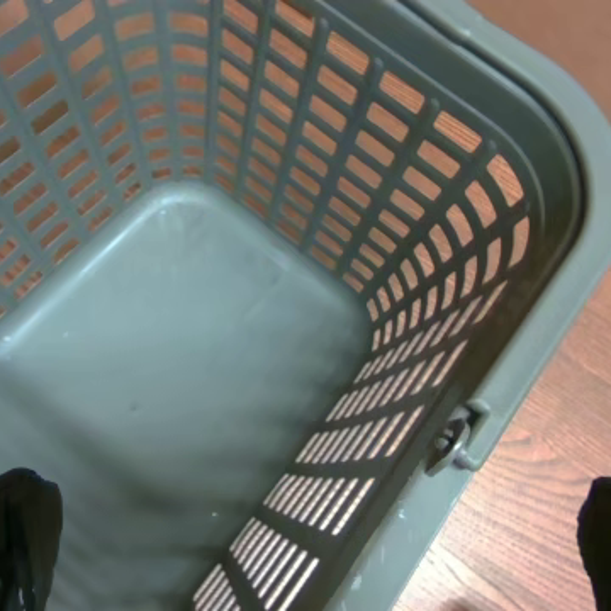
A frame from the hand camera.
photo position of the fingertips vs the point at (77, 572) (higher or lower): Higher.
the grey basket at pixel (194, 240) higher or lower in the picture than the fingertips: Higher.
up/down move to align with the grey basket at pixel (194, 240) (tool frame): 8.4 centimeters down.
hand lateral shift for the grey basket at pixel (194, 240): 10.2 centimeters left.
